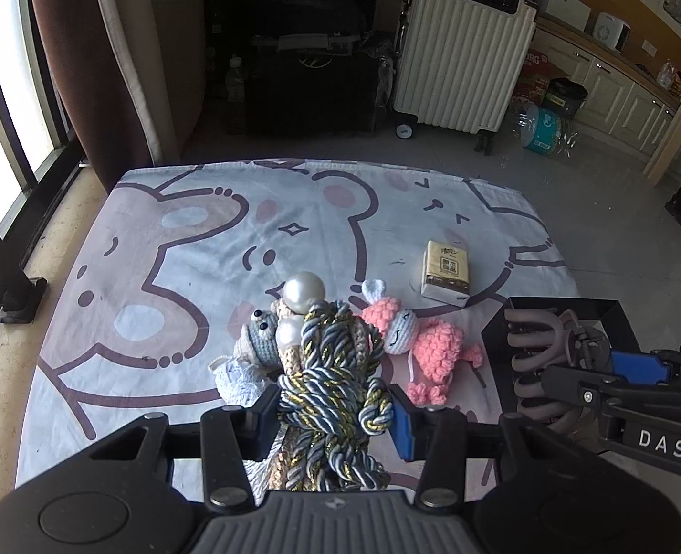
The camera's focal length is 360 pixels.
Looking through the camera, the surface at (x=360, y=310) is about 37.8 centimetres away.
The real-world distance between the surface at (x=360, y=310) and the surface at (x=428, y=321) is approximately 7.5 centimetres.
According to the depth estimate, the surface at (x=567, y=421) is 15.2 centimetres from the camera.
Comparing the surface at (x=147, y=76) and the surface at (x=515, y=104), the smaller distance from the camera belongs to the surface at (x=147, y=76).
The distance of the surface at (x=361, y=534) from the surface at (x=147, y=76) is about 58.0 centimetres.
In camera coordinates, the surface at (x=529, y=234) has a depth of 51.5 centimetres.
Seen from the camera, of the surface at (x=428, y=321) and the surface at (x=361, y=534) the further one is the surface at (x=428, y=321).
